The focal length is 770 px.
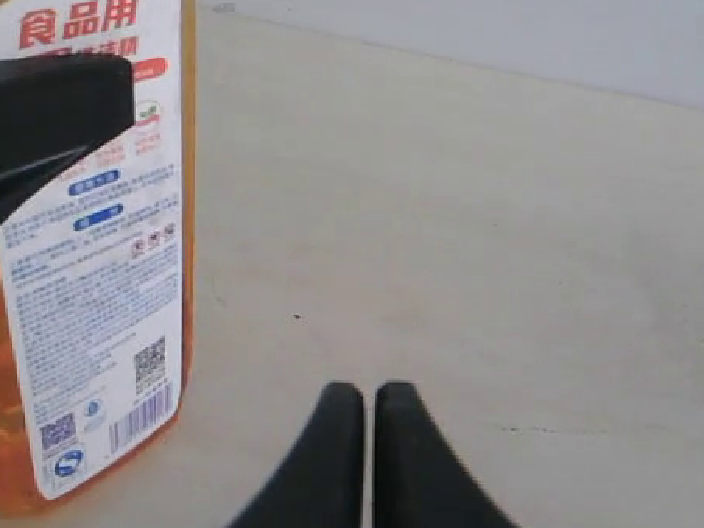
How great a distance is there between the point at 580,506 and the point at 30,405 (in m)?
0.21

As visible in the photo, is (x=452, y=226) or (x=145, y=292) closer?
(x=145, y=292)

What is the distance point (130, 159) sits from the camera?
220 millimetres

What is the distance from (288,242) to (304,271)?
0.087ft

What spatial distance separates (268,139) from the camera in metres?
0.51

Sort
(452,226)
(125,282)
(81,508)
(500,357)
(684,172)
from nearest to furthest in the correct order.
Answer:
(125,282) → (81,508) → (500,357) → (452,226) → (684,172)

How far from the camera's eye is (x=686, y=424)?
0.35 meters

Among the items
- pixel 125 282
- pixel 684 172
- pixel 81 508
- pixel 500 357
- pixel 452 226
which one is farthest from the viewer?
pixel 684 172

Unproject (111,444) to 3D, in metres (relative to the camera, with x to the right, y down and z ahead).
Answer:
(-0.085, 0.064, 0.281)

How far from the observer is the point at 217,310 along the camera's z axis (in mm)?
375

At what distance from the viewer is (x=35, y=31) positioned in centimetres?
17.8

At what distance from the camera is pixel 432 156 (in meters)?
0.52

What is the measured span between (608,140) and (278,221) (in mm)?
281

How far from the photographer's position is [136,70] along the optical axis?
0.671 feet

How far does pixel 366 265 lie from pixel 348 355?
0.07 m

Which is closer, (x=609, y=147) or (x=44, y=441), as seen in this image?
(x=44, y=441)

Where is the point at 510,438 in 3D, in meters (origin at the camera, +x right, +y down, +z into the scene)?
(0.069, 0.075, 0.334)

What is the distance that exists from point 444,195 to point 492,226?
0.130ft

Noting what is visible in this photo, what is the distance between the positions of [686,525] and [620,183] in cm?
27.2

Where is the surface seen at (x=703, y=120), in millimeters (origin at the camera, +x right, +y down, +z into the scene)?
(291, -119, 624)

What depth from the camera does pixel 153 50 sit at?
0.21m

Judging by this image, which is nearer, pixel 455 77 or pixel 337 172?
pixel 337 172

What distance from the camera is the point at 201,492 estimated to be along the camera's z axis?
297mm
